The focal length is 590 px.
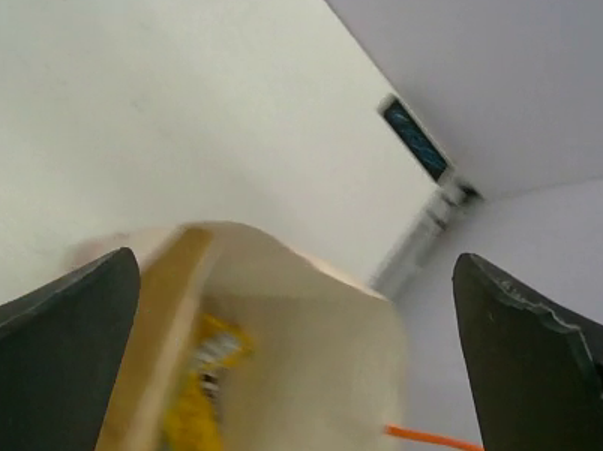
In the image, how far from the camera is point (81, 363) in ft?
0.39

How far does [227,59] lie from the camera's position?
55.0 centimetres

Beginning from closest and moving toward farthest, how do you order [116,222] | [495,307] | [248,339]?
[495,307] → [248,339] → [116,222]

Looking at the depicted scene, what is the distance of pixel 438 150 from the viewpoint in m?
0.67

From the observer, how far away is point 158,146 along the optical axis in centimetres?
51.0

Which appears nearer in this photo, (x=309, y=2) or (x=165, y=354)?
(x=165, y=354)

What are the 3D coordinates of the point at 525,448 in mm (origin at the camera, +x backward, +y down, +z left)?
(-101, 39, -39)

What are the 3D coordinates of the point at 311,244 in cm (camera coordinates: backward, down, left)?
(-57.3, 1.9, -1.0)

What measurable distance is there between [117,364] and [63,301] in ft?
0.11

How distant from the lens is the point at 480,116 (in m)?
0.60

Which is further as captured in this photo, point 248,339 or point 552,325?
point 248,339

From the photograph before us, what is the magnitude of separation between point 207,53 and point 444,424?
1.253ft

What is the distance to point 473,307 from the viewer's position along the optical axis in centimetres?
13.4

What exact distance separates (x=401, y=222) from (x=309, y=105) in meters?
0.16

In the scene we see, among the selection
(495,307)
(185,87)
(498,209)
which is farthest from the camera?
(498,209)

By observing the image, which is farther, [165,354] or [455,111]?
[455,111]

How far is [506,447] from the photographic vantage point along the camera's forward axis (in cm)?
11.1

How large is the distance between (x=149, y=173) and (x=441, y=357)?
304mm

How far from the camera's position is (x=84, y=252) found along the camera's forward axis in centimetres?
46.7

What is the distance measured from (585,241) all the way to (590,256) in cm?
2.2

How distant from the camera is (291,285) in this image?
0.31m

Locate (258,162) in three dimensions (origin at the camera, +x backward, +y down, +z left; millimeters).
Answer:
(-555, -60, 40)

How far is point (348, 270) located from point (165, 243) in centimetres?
35.5
